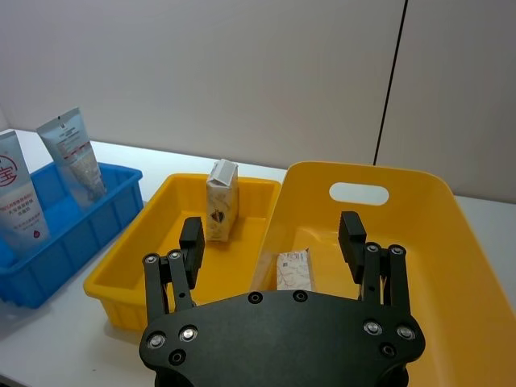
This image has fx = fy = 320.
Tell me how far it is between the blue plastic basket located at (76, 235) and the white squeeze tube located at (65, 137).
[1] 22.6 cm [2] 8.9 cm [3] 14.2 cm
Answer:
[3]
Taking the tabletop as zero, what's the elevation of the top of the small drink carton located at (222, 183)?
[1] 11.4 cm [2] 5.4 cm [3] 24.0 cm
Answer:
[1]
